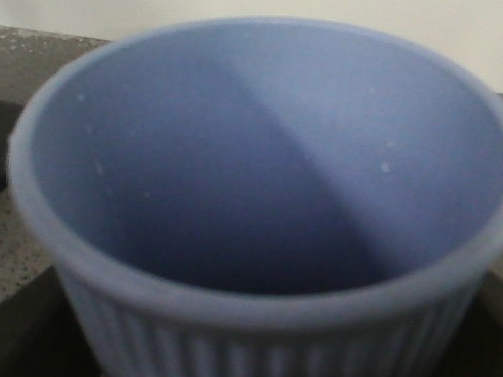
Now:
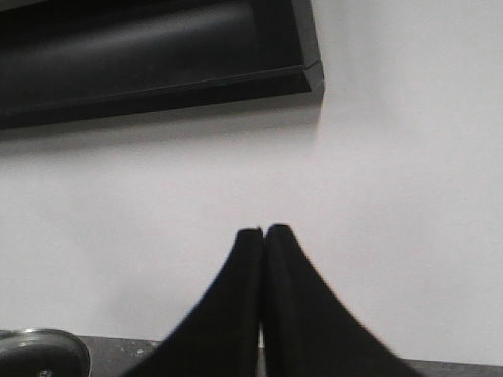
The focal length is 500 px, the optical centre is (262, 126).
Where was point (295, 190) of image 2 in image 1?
out of view
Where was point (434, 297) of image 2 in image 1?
out of view
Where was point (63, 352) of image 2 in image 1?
out of view
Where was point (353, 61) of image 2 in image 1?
out of view
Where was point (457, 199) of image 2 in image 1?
out of view
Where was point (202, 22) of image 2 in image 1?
out of view
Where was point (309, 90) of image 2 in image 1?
out of view
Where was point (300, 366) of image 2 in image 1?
on the gripper
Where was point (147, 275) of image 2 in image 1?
out of view
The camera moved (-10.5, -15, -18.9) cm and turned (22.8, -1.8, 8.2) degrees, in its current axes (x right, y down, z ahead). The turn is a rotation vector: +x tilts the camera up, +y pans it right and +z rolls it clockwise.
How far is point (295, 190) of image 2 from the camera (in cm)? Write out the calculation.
Same point in image 1: out of view, so can't triangulate
Depth by eye ≈ 51.9 cm
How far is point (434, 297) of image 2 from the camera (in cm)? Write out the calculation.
Same point in image 1: out of view, so can't triangulate
Depth by eye ≈ 50.4 cm
